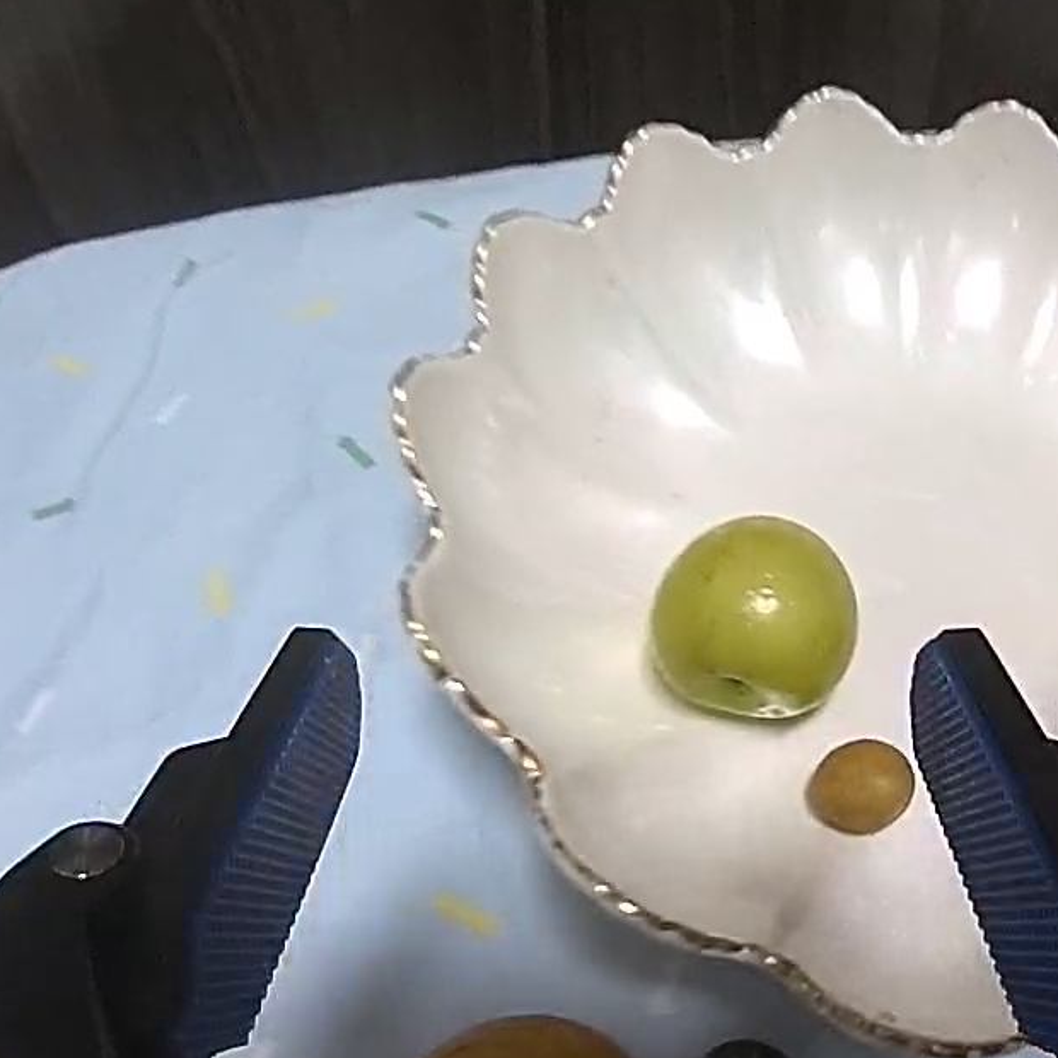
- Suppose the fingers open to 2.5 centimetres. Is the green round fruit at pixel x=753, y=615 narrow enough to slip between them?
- no
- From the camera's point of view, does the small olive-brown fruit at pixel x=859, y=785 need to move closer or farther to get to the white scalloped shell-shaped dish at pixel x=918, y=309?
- farther
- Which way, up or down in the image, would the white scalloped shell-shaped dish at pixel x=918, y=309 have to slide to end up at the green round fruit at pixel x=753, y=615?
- down
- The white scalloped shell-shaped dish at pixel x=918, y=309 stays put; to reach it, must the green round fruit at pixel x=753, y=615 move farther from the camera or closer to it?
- farther
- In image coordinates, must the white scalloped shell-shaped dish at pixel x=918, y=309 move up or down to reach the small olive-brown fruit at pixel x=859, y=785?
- down
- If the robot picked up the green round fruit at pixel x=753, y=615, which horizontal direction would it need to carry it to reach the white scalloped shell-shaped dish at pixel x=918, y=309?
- right
